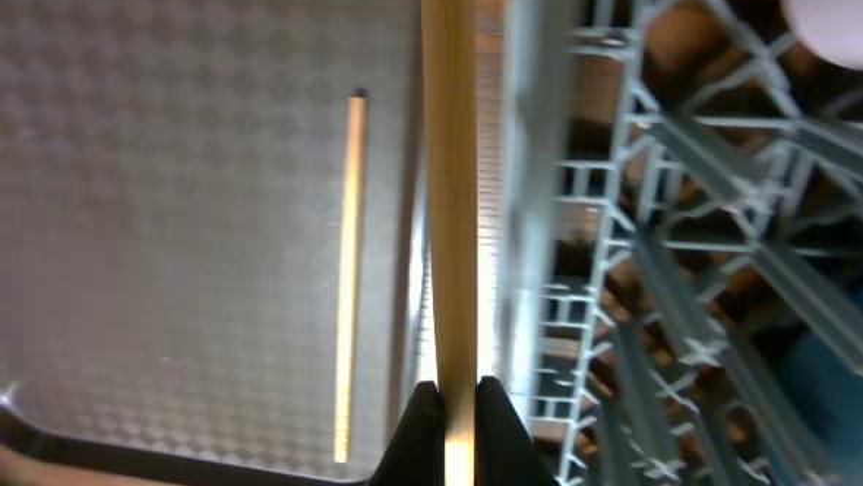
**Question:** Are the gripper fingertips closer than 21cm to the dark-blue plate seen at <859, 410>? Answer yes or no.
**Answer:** Yes.

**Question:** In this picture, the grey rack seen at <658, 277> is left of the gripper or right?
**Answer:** Right.

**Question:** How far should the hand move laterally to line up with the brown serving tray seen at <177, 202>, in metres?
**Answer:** 0.149m to the left.

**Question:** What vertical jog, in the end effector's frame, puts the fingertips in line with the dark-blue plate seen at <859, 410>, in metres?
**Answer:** 0.052m down.

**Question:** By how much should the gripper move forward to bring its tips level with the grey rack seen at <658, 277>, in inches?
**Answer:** Roughly 3.4in.

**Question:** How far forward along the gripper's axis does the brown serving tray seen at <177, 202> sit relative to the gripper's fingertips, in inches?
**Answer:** Roughly 6.2in.

